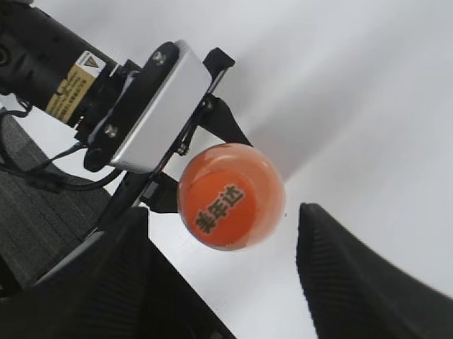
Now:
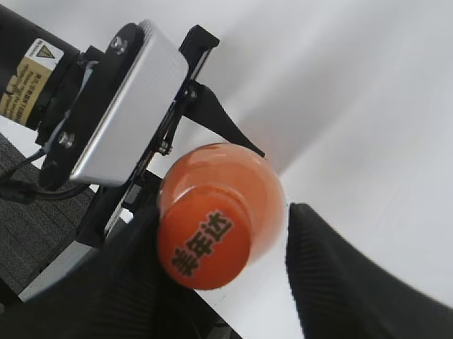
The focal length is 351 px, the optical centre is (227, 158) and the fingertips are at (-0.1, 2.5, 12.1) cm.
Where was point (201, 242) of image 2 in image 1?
[219, 207]
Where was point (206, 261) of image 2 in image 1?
[222, 222]
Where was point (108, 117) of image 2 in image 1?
[146, 113]
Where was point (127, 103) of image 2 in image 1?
[162, 104]
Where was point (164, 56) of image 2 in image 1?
[193, 68]
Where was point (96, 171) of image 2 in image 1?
[133, 157]
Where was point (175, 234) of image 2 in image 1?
[199, 200]
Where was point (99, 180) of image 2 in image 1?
[133, 165]
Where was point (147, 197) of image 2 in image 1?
[163, 193]
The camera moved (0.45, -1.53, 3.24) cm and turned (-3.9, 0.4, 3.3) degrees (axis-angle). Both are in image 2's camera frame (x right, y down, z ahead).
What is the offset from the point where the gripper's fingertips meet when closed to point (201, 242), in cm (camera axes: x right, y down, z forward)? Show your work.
Same point in image 1: (219, 207)
Lens distortion: small
With the camera's turn undone = (219, 207) rotated by (3.9, -0.4, -3.3) degrees = (219, 183)
Shift in y = 183 − 242 = -59 px
Pixels from centre = 183 − 158 = 25 px
Depth = (focal length × move down − pixels from centre × move ahead) / shift = (351 × (-1.53) − 25 × 3.24) / (-59) = (-537.03 − 81) / (-59) = -618.03 / (-59) = 10.5 cm
Right of the camera = (x − centre x) × depth / focal length = (201 − 227) × 10.5 / 351 = -0.8 cm
Down from the camera = (y − centre y) × depth / focal length = (242 − 158) × 10.5 / 351 = 2.5 cm
Offset = (right, down, depth) − fingertips = (-0.8, 2.5, 10.5) − (-0.1, 2.5, 12.1) = (-0.7, 0.0, -1.6) cm
Is that point where the fingertips would close? yes
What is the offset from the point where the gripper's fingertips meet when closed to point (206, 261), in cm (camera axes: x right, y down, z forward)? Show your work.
Same point in image 1: (222, 222)
Lens distortion: small
With the camera's turn undone = (222, 222) rotated by (3.9, -0.4, -3.3) degrees = (223, 198)
Shift in y = 198 − 261 = -63 px
Pixels from centre = 198 − 158 = 40 px
Depth = (focal length × move down − pixels from centre × move ahead) / shift = (351 × (-1.53) − 40 × 3.24) / (-63) = (-537.03 − 129.6) / (-63) = -666.63 / (-63) = 10.6 cm
Right of the camera = (x − centre x) × depth / focal length = (206 − 227) × 10.6 / 351 = -0.6 cm
Down from the camera = (y − centre y) × depth / focal length = (261 − 158) × 10.6 / 351 = 3.1 cm
Offset = (right, down, depth) − fingertips = (-0.6, 3.1, 10.6) − (-0.1, 2.5, 12.1) = (-0.5, 0.6, -1.5) cm
Is that point where the fingertips would close? yes
